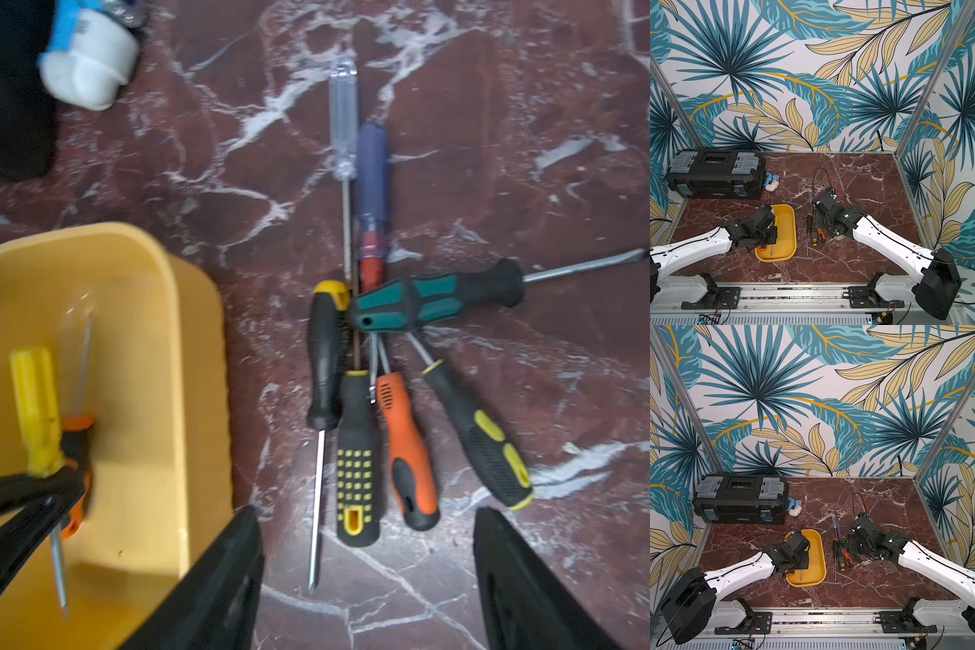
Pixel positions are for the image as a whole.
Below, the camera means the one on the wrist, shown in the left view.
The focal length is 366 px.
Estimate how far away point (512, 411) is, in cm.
22.0
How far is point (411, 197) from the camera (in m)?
0.242
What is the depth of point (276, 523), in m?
0.247
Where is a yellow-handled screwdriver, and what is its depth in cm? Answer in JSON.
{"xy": [34, 406], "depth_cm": 19.8}
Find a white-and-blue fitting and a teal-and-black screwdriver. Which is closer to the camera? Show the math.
White-and-blue fitting: pixel (90, 60), depth ≈ 26.5 cm
Teal-and-black screwdriver: pixel (434, 301), depth ≈ 20.2 cm
Depths: 20.2 < 26.5
Closer to the camera: teal-and-black screwdriver
